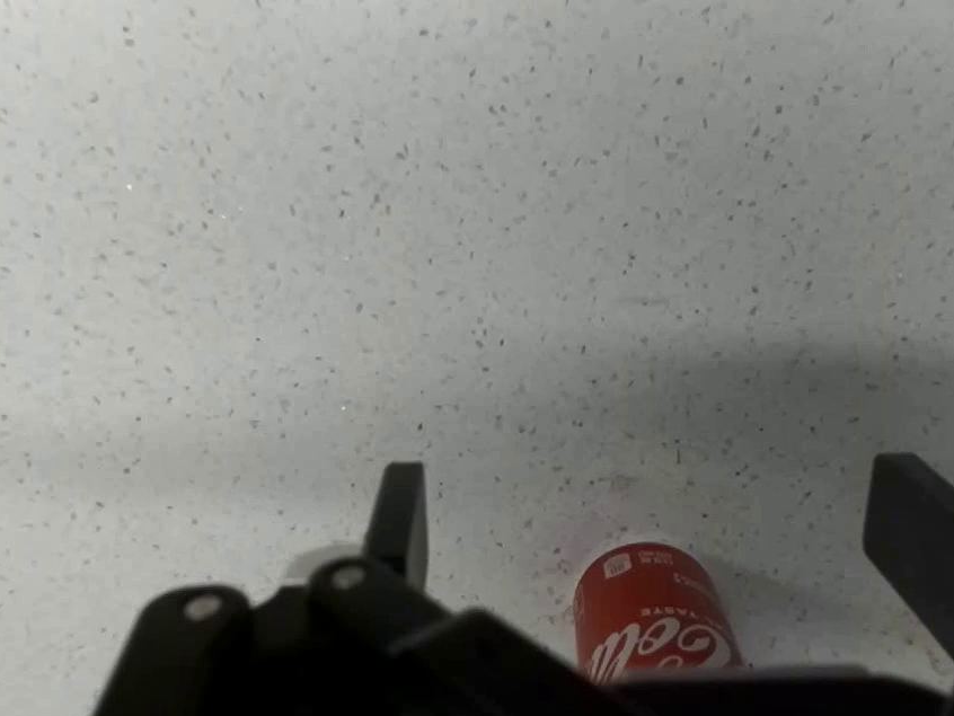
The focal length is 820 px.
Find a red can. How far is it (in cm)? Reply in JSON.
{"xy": [651, 624], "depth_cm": 25.9}
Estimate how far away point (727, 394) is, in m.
0.306
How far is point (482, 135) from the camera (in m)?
0.284
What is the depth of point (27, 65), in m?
0.285
